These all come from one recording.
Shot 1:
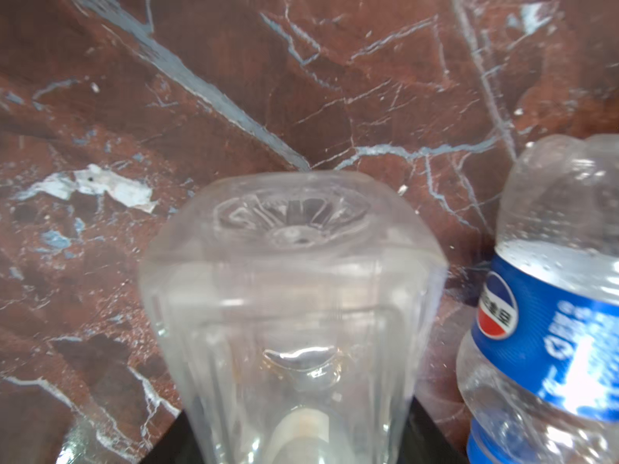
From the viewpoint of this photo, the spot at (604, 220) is 8 centimeters away.
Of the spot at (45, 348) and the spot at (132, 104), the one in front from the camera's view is the spot at (132, 104).
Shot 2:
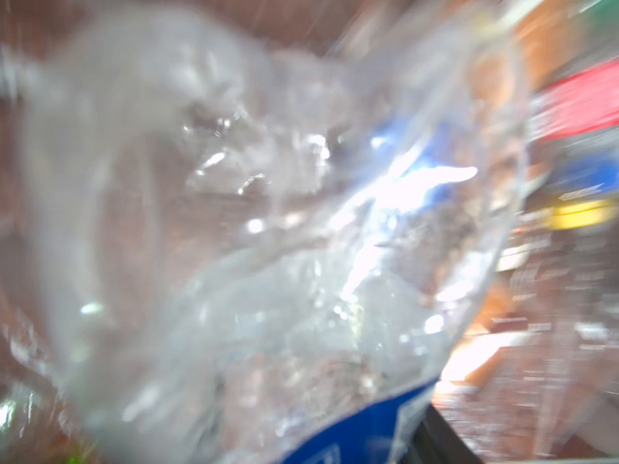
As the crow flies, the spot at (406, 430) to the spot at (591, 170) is 21 centimeters.
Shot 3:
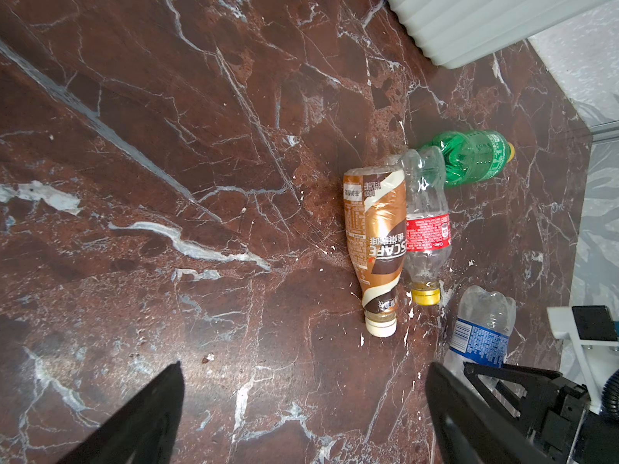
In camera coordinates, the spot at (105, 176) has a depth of 18 centimeters.
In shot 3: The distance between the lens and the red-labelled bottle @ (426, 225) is 27 centimeters.
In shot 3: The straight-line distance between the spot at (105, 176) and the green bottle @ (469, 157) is 34 centimeters.
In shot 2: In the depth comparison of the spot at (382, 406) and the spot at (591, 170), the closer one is the spot at (382, 406).
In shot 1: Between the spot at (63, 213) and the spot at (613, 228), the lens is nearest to the spot at (613, 228).
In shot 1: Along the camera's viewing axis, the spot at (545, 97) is 12 centimeters out.
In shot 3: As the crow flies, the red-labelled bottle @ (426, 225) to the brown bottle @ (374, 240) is 7 centimeters.
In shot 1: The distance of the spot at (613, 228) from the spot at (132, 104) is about 17 centimeters.
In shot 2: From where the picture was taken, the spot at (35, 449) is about 17 centimeters away.
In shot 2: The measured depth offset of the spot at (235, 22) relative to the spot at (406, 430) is 8 centimeters.
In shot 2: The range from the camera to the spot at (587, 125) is 15 centimeters.
